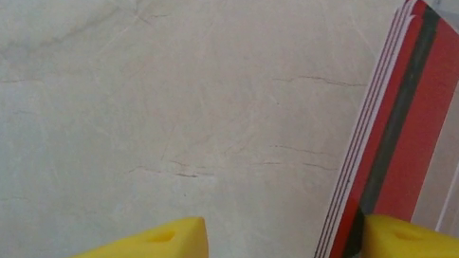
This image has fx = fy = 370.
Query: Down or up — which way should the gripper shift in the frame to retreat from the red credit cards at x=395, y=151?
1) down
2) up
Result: 1)
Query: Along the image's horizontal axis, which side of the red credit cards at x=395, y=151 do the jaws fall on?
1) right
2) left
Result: 2)
